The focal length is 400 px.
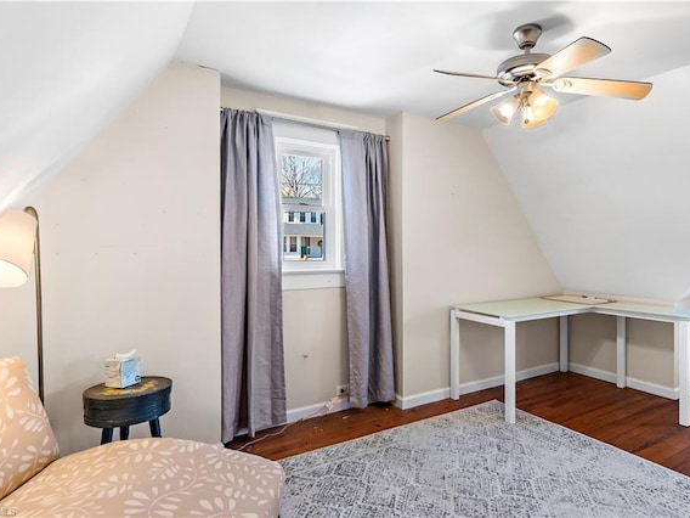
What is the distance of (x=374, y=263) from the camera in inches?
126

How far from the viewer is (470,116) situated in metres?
3.22

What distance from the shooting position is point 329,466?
92.2 inches

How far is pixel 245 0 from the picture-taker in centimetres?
172

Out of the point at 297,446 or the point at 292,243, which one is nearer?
the point at 297,446

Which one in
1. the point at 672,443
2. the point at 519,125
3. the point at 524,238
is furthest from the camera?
the point at 524,238

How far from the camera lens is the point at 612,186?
9.91 ft

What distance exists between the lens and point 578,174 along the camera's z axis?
10.3 ft

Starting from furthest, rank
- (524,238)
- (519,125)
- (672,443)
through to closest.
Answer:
(524,238) > (519,125) > (672,443)

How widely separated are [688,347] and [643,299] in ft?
2.79

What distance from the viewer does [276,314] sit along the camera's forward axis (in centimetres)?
279

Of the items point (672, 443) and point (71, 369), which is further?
point (672, 443)

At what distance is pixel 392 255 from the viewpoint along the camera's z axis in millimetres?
3265

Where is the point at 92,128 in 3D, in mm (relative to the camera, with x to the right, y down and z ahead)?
(-1153, -598, 1845)

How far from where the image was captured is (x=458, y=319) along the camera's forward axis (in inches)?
132

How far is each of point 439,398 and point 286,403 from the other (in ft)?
4.35

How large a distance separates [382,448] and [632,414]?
2.04 metres

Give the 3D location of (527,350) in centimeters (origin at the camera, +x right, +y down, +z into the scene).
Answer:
(184, 92, 396)

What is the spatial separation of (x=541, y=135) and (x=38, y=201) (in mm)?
3329

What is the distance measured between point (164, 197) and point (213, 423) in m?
1.37

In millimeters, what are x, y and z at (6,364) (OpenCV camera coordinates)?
(-1302, 405, 1557)

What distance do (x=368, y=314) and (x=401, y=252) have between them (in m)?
0.56
